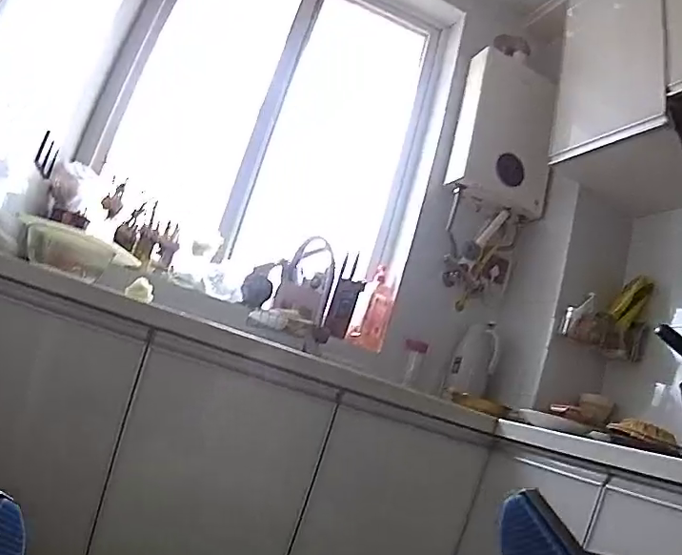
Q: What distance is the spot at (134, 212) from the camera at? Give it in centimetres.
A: approx. 165.4 cm
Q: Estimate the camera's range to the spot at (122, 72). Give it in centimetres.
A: approx. 176.2 cm
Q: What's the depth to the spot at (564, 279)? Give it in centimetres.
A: approx. 172.5 cm
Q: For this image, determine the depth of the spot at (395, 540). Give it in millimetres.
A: approx. 1217 mm
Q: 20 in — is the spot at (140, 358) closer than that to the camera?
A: no
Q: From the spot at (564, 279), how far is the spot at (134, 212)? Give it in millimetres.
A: approx. 1310 mm
